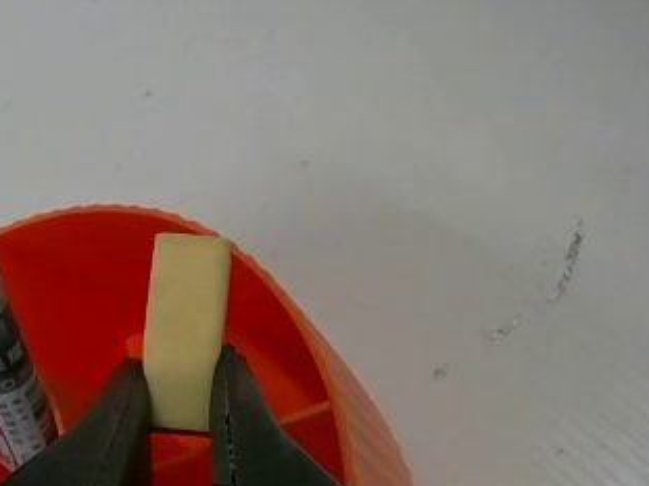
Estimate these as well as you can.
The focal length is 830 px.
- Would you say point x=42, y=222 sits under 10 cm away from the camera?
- no
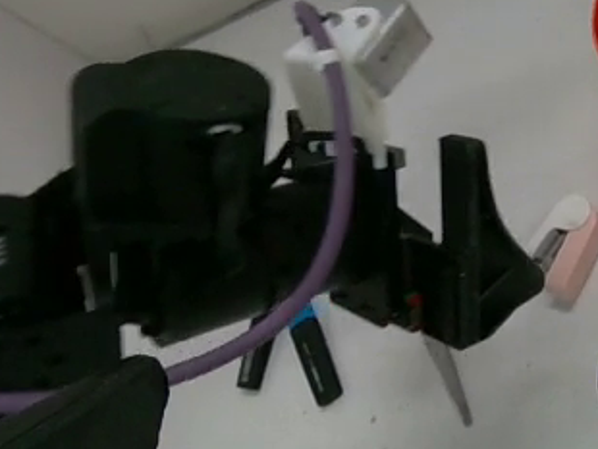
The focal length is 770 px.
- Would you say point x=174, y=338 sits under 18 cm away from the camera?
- no
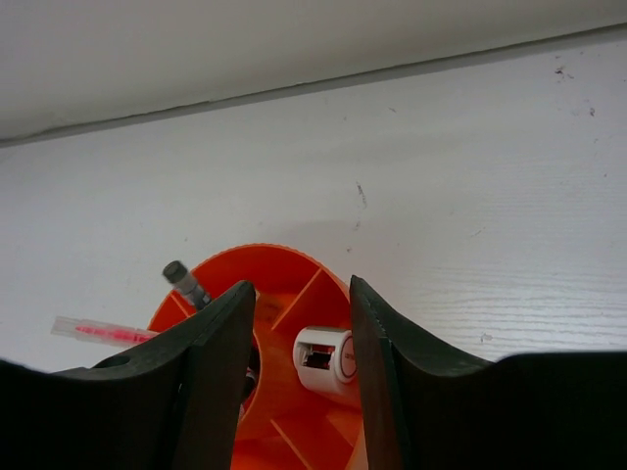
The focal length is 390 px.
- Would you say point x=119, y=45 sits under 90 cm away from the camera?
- yes
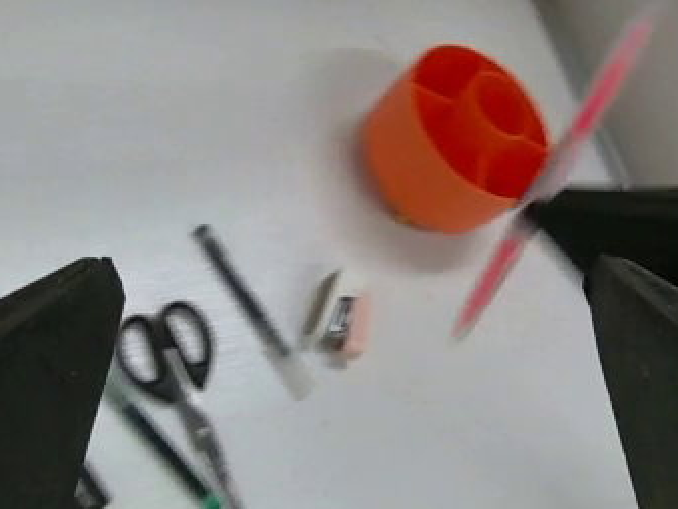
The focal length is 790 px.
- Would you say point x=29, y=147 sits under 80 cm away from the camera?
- yes
